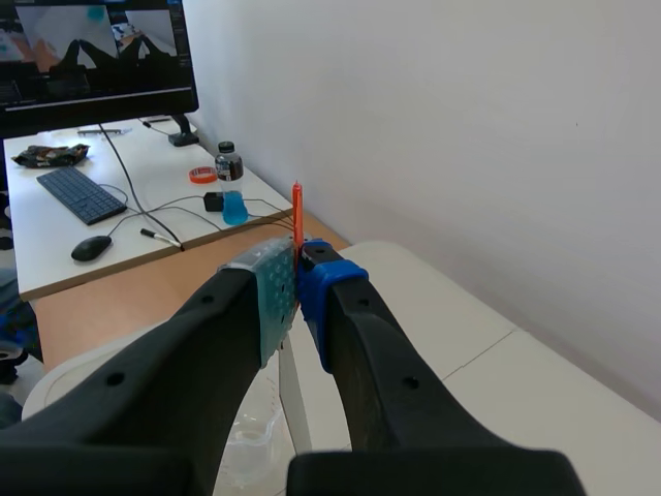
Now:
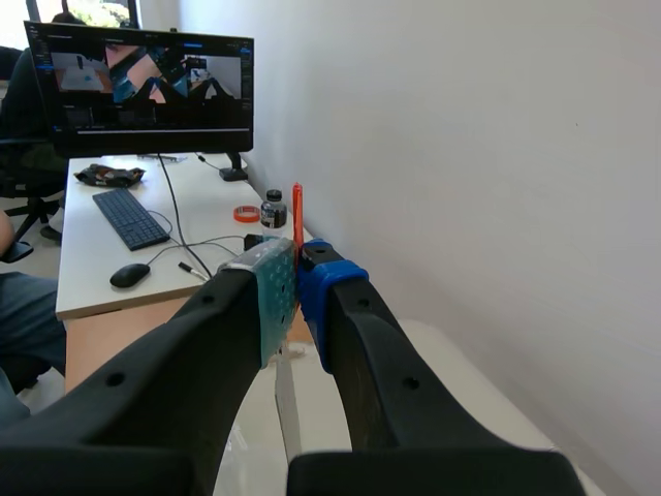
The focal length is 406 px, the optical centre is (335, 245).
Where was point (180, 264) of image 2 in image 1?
[142, 230]
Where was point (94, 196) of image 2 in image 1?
[39, 178]
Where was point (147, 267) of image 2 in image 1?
[108, 238]
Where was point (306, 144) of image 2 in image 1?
[251, 94]
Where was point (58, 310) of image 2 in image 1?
[21, 291]
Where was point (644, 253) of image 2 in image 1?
[577, 138]
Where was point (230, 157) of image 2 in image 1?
[178, 122]
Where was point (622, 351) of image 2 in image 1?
[567, 236]
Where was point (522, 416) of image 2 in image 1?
[483, 308]
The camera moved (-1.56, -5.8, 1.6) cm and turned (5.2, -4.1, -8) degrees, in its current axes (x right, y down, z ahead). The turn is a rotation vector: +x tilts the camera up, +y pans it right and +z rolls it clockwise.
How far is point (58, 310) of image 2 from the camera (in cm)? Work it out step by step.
Same point in image 1: (21, 291)
Lens distortion: too large to triangulate
Depth ~ 90.0 cm
